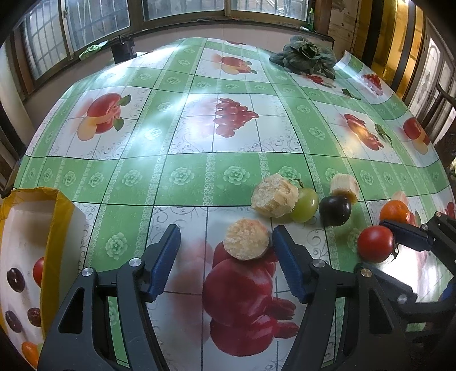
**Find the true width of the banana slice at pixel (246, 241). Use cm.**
approximately 2.9 centimeters

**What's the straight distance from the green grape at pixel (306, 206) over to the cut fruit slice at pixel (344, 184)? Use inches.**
approximately 1.7 inches

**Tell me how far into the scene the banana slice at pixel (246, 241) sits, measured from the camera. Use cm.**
approximately 11.0 centimeters

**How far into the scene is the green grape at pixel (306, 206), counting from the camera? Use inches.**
approximately 4.6 inches

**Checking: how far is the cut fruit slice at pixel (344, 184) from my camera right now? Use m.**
approximately 0.123 meters

